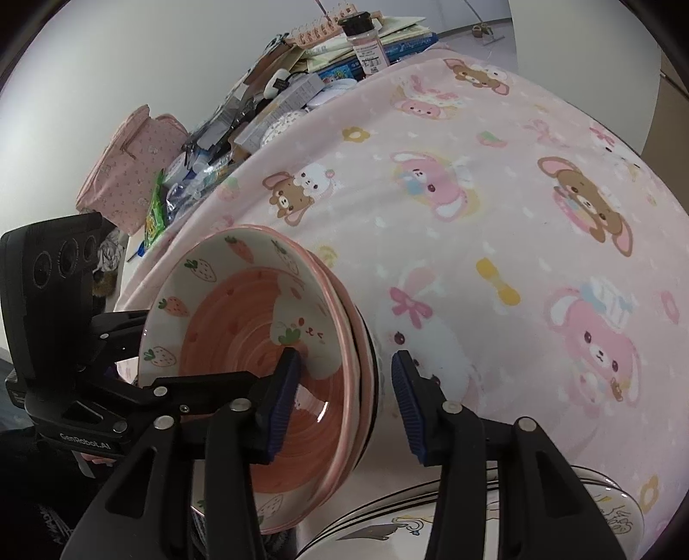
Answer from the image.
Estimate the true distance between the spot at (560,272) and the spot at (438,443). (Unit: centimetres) Approximately 13.2 cm
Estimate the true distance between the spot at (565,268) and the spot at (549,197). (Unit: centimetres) Approximately 5.6 cm
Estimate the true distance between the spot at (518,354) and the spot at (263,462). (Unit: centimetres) Approximately 13.3 cm
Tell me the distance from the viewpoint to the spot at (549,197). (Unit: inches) Approximately 5.4 in
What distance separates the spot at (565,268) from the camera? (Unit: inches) Approximately 4.8 in
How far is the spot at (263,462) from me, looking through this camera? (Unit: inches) Approximately 2.5 in
